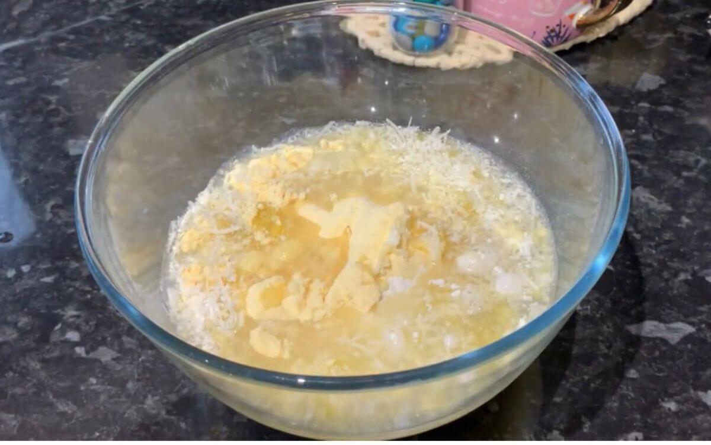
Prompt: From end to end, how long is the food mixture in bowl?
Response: 17.0 cm

